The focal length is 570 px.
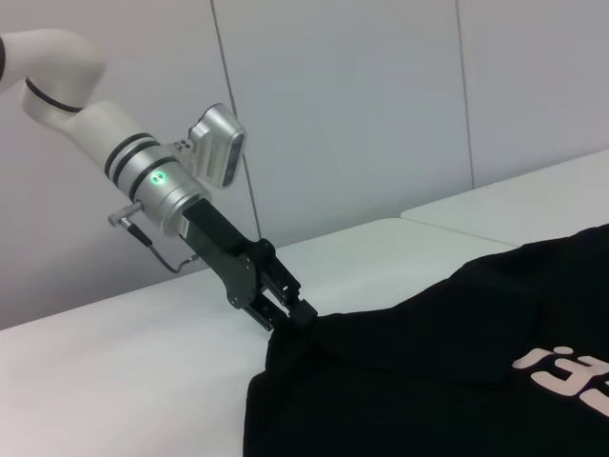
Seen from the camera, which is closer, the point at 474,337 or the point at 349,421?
the point at 349,421

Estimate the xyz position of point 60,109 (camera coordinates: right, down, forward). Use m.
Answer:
(-0.216, -0.105, 0.505)

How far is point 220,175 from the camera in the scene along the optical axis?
576 millimetres

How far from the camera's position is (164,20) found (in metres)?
0.78

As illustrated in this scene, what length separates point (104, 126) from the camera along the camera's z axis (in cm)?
50.9

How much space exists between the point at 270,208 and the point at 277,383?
470 millimetres

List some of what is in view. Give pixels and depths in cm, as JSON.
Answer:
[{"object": "pale panelled wall", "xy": [381, 95], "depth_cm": 91.0}, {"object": "shirt", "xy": [428, 382], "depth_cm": 40.6}]

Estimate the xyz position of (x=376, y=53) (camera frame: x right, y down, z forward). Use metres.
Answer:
(0.102, -0.272, 0.894)

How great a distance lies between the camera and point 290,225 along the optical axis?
2.945 ft

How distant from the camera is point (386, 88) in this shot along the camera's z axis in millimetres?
911

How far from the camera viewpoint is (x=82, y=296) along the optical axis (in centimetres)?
80.7

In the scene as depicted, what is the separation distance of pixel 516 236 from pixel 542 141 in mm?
409

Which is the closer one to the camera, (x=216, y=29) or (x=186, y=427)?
(x=186, y=427)

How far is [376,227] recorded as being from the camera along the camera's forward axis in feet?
2.80

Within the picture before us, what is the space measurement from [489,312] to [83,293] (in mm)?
565

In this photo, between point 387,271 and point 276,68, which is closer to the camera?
point 387,271

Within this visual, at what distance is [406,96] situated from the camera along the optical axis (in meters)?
0.93

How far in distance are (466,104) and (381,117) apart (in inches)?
6.26
